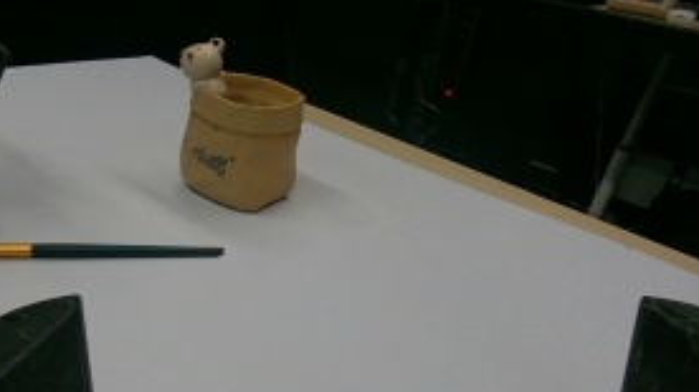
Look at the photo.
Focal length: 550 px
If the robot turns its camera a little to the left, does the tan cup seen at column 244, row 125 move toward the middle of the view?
yes

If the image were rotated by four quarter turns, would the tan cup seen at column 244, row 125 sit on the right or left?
left

